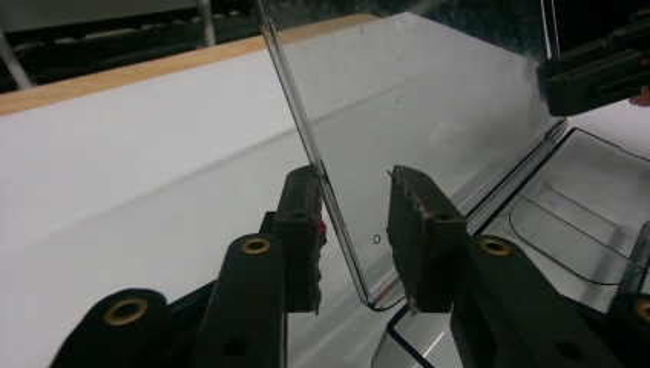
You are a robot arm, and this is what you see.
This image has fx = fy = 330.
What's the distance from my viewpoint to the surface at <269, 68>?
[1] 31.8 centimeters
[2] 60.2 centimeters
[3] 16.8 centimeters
[1]
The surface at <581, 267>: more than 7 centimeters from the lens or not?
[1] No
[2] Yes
[2]
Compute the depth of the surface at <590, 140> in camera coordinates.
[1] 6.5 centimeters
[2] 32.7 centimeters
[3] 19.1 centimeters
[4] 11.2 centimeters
[3]
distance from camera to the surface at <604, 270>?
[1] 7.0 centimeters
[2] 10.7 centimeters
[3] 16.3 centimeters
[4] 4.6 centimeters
[3]
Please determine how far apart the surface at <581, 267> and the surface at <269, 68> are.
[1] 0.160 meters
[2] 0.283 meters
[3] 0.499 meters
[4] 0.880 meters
[2]
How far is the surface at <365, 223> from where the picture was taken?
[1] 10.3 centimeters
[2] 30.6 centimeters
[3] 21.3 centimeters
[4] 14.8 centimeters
[1]
